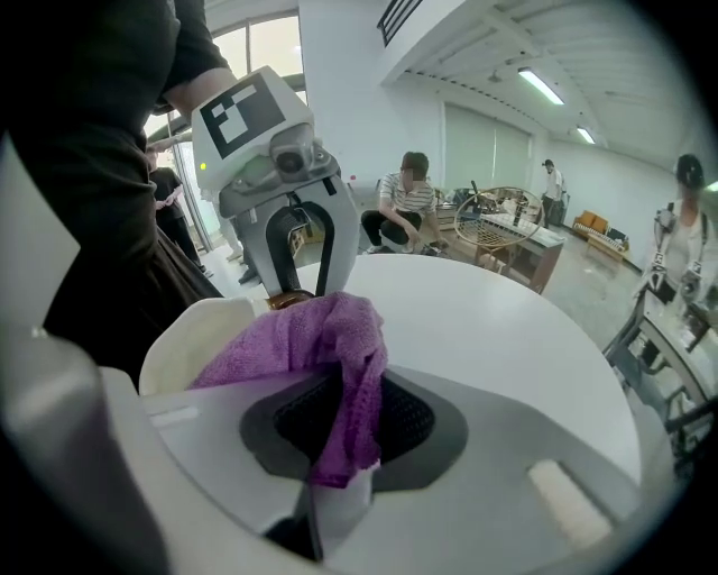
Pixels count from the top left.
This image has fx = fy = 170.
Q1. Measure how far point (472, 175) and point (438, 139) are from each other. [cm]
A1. ~114.8 centimeters

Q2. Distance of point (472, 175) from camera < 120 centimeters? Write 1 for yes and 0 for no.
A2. 0

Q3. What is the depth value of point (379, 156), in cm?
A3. It's roughly 243.4 centimeters from the lens.

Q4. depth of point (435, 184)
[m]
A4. Point (435, 184) sits about 2.864 meters away.

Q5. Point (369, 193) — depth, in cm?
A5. Around 275.8 centimeters.

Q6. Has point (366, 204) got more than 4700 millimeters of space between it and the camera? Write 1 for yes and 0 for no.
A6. 0

